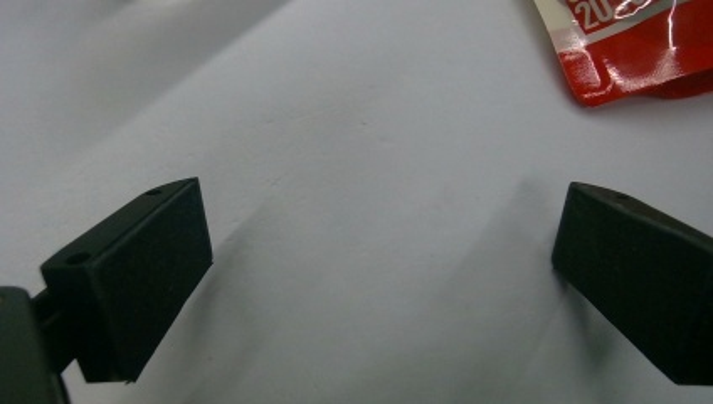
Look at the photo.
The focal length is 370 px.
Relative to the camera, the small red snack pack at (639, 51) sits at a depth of 11.0 cm.
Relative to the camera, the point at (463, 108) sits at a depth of 11.9 cm.
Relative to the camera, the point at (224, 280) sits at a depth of 10.3 cm.
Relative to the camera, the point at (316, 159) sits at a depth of 11.5 cm.
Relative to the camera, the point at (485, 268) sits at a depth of 10.0 cm.
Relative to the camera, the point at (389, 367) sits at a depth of 9.2 cm.
